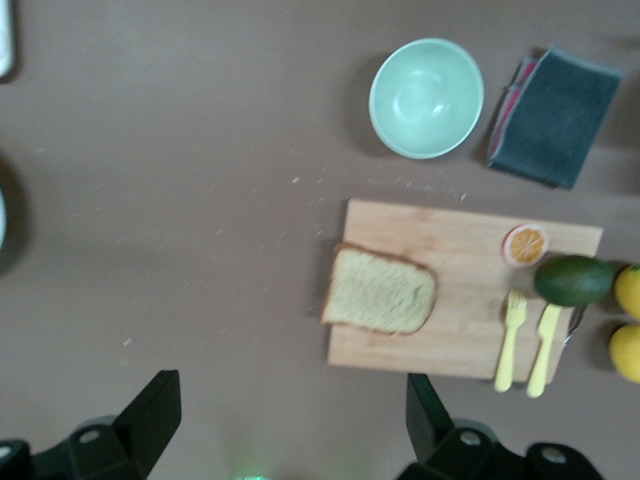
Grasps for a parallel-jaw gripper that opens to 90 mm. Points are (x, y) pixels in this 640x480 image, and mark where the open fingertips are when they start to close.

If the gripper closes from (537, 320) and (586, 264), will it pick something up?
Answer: No

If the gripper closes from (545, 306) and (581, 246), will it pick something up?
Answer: Yes

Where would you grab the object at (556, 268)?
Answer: [[542, 306], [593, 250]]

